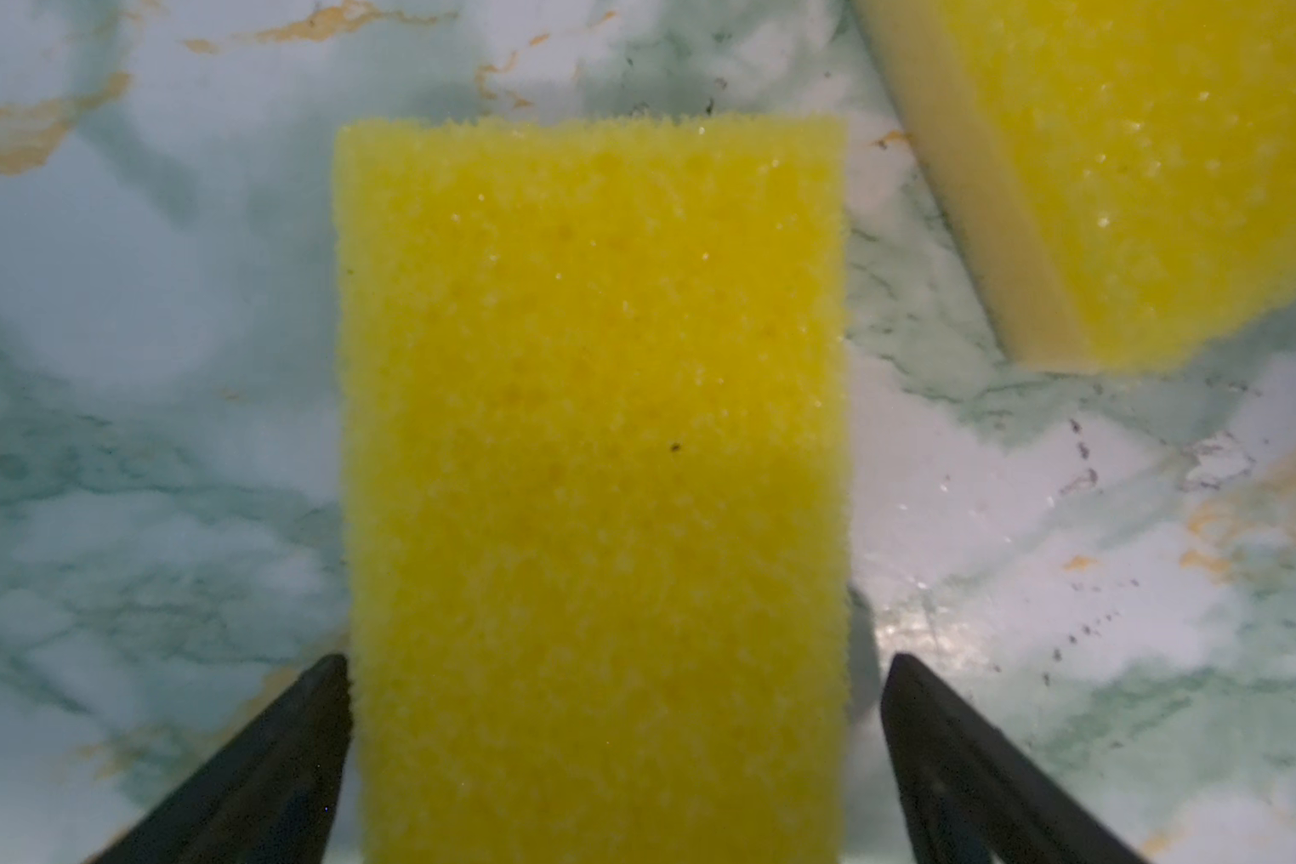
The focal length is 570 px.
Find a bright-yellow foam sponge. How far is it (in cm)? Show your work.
Position in the image: (593, 281)
Edge pixels: (345, 518), (845, 507)
Span in pixels = √((845 - 345)² + (518 - 507)²) = 500 px
Actual span ≈ 6.9 cm
Distance = focal length × actual span / span in pixels = 570 × 6.9 / 500 = 7.9 cm
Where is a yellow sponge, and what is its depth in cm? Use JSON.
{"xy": [1137, 48], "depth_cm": 7.4}
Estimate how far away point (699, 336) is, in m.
0.08
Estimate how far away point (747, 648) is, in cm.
7.8
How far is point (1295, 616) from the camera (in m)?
0.10
